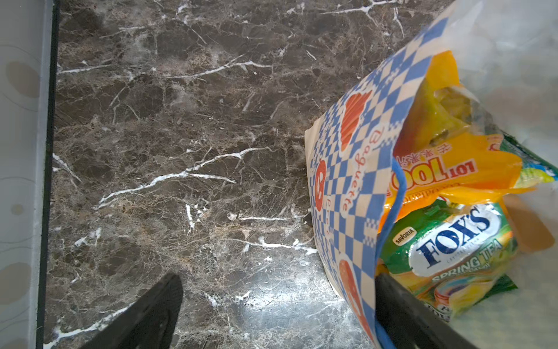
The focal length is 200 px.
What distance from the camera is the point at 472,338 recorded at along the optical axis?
0.20 meters

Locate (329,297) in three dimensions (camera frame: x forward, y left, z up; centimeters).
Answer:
(33.1, -9.0, -19.6)

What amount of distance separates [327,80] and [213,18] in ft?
0.83

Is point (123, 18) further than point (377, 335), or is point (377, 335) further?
point (123, 18)

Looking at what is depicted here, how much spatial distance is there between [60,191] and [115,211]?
0.318 ft

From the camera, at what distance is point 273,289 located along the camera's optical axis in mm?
327

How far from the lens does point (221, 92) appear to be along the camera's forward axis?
36.8cm

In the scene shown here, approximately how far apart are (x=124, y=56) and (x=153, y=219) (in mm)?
292

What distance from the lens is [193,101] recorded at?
0.36 meters

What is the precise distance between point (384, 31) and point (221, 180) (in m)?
0.44

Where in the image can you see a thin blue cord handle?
(400, 189)

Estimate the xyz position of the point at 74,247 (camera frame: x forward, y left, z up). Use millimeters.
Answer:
(317, 329, -111)

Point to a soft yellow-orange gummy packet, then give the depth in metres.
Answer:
(437,172), 0.185 metres

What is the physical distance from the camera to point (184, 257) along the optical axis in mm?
325

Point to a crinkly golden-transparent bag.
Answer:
(450,102)

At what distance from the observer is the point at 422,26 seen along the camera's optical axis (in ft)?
1.37

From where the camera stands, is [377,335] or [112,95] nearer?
[377,335]

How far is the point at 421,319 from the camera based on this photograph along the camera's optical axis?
0.07 m

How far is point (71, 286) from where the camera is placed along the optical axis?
0.31 meters
